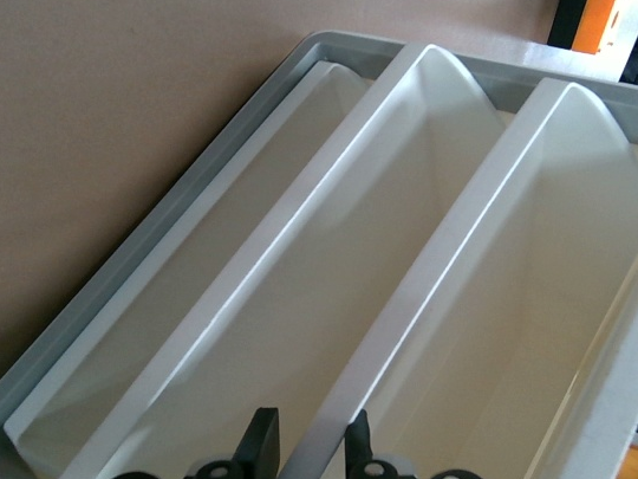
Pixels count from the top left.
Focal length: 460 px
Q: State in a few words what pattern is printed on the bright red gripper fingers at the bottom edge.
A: The fingers are plain black, not red
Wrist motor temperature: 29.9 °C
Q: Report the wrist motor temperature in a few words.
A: 29.9 °C
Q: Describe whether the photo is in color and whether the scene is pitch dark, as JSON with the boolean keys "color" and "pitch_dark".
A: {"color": true, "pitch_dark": false}
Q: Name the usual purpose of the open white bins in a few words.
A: Holding or storing items
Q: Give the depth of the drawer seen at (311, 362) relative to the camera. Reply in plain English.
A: 201 mm.
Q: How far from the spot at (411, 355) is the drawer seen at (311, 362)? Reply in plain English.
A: Looks like 46 mm.
